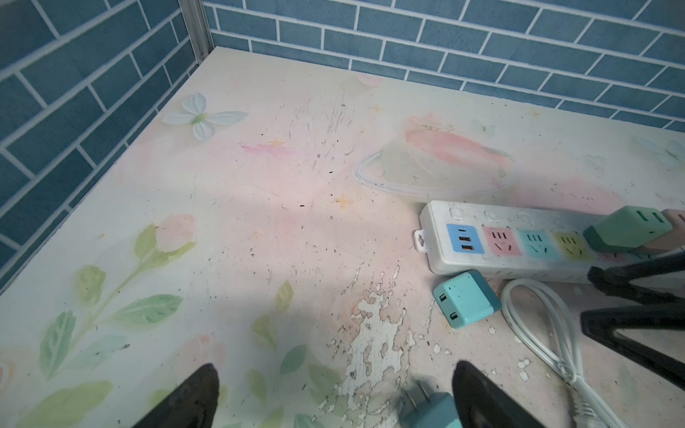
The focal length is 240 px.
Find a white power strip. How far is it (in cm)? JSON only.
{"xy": [510, 243], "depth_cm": 26.0}
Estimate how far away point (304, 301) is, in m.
0.23
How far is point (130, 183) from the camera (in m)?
0.29
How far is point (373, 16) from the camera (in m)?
0.45
